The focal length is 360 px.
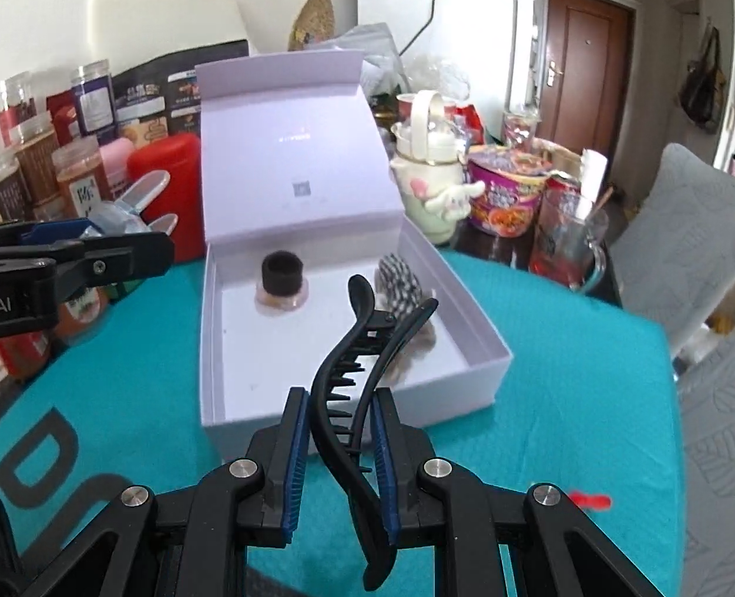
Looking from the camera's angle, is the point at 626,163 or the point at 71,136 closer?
the point at 71,136

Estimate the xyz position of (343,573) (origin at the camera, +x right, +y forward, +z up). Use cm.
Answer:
(-1.1, 17.6, -17.0)

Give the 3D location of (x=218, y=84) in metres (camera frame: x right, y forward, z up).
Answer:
(-0.187, 0.382, 0.279)

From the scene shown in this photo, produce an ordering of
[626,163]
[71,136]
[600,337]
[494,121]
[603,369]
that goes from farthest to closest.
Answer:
[626,163] → [494,121] → [71,136] → [600,337] → [603,369]

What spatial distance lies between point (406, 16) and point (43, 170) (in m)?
0.948

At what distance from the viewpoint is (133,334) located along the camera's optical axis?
12.65 inches

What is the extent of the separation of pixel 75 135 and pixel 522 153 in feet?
2.230

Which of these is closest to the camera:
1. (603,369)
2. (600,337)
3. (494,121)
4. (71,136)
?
(603,369)

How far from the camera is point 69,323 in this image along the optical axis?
0.284 metres

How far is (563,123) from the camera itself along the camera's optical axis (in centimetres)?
298.5

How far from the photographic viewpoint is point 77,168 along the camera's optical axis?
26.9 cm

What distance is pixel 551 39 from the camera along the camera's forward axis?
250.1cm

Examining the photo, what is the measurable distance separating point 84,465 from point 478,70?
3.648 ft

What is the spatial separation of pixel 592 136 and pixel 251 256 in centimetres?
385.4

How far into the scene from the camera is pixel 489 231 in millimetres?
507

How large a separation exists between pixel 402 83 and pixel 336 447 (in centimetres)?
66.4

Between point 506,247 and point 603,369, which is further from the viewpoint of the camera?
point 506,247

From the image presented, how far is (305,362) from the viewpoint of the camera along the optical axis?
306mm

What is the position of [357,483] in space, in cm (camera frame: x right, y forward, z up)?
(-0.2, 9.5, -5.3)

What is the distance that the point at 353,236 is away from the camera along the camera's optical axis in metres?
0.397

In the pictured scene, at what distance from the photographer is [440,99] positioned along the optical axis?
389 millimetres

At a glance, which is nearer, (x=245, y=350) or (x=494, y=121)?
(x=245, y=350)

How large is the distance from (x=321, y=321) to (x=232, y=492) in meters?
0.280
